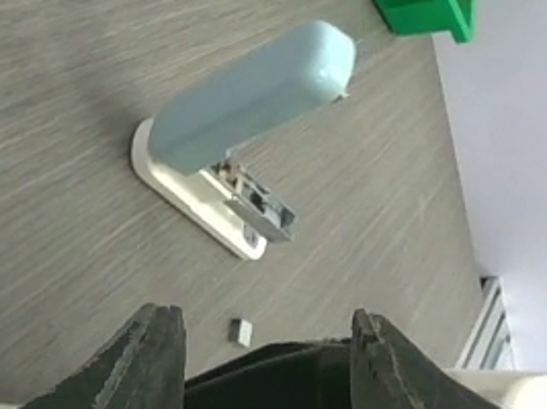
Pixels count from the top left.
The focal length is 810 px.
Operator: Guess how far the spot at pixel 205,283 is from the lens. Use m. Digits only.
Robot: 0.388
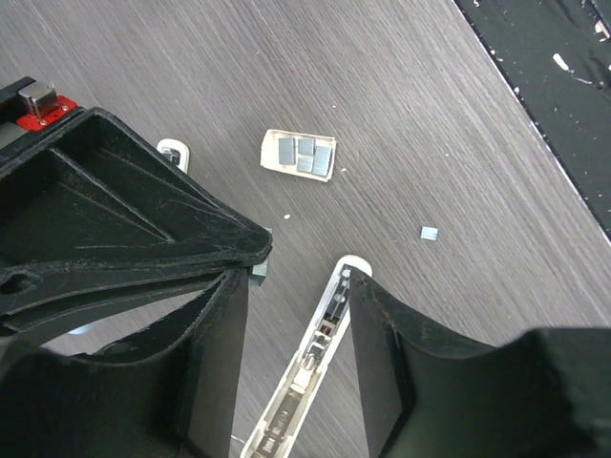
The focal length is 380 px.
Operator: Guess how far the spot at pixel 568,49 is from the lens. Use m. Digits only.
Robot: 0.244
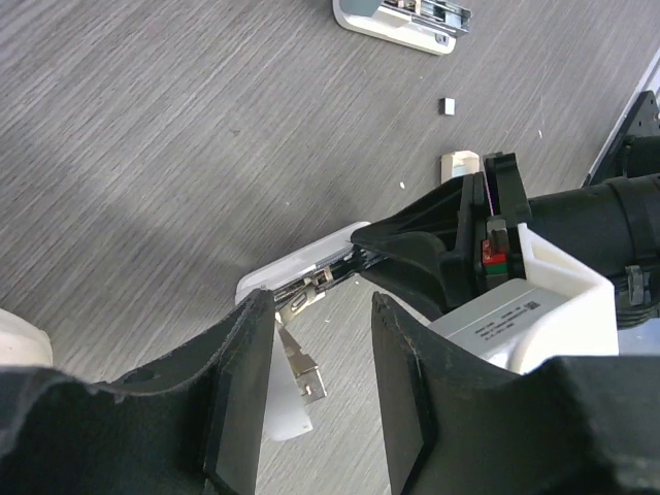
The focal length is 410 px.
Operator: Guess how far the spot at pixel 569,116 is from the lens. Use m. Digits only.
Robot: 0.416
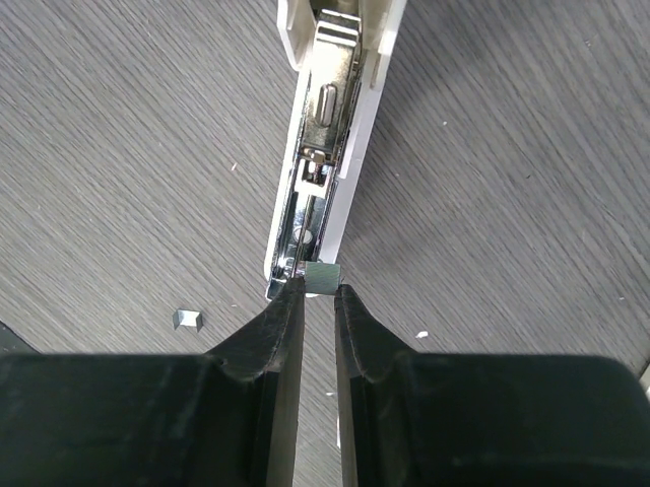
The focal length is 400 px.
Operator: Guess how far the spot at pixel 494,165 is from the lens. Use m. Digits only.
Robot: 0.150
